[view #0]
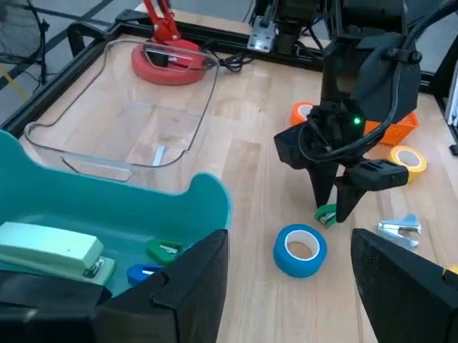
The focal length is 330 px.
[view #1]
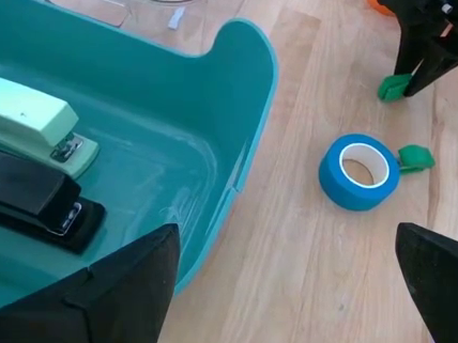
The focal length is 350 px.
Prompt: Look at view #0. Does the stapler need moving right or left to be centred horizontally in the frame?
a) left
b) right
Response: b

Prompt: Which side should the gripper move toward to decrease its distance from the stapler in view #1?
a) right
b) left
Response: b

